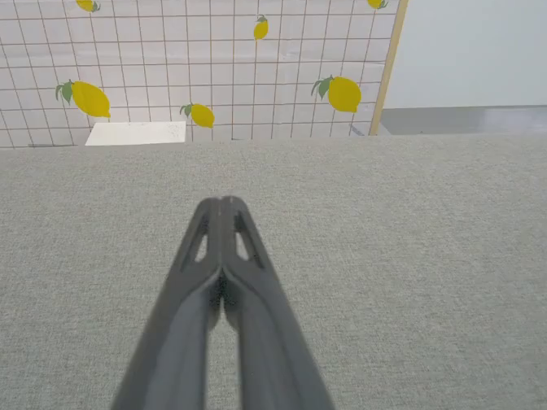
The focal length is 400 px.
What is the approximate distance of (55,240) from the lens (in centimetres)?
28.4

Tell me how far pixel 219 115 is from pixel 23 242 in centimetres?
70.7

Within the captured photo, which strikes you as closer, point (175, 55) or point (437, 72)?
point (175, 55)

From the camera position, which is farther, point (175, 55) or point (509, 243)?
point (175, 55)

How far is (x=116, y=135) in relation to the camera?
0.869m

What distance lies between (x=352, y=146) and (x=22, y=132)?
0.828 meters

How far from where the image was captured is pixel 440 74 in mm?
1184

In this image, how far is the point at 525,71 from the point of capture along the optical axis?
1.227m

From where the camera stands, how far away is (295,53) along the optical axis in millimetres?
878

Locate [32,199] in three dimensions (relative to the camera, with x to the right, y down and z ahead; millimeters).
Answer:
(-213, -4, 323)

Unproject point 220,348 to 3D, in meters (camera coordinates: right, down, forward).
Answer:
(-0.030, 0.082, 0.229)

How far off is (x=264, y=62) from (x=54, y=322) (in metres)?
0.766

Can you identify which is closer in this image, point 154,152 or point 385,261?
point 385,261

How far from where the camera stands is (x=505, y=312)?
0.900 ft

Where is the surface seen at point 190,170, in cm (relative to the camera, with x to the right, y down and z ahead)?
(-8.0, -3.5, 38.0)

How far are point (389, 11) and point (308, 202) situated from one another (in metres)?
0.687

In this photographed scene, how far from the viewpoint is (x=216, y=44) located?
0.832 meters

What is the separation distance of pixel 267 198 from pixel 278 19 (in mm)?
616

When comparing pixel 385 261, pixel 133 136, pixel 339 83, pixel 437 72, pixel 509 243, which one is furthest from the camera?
pixel 437 72

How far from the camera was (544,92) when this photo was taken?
1281 mm

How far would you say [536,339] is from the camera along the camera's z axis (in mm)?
261

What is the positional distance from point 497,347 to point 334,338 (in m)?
0.093

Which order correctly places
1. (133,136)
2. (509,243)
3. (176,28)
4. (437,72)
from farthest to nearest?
(437,72), (133,136), (176,28), (509,243)
